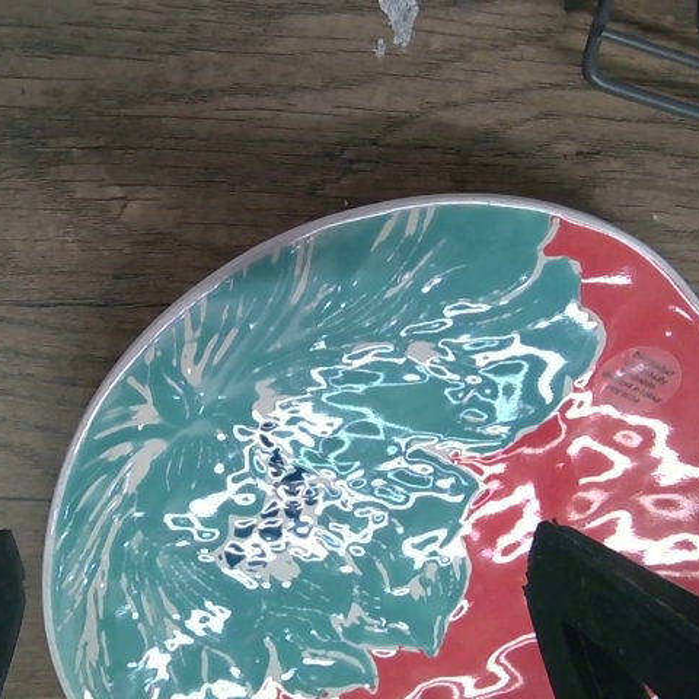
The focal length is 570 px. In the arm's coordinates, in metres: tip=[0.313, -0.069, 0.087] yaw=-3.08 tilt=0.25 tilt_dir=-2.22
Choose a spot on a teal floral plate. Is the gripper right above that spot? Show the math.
Teal floral plate: at (315, 469)
Going straight down, the gripper lands at: (234, 426)
Offset right in the picture ~ 0.023 m
Offset up in the picture ~ -0.016 m
Picture right, in the arm's axes = (cos(yaw), sin(yaw)) = (cos(-3.08), sin(-3.08)) = (-0.998, -0.062)
Picture up, in the arm's axes = (-sin(yaw), cos(yaw)) = (0.062, -0.998)
Move = offset right * picture right + offset up * picture up = 0.023 * (-0.998, -0.062) + (-0.016) * (0.062, -0.998) = (-0.024, 0.015) m
Goal = tip + move = (0.313, -0.069) + (-0.024, 0.015) = (0.289, -0.054) m
Length of the move = sqrt((-0.024)**2 + 0.015**2) = 0.028 m
Lined up (within 0.02 m)? 0.028 >= 0.02, so no
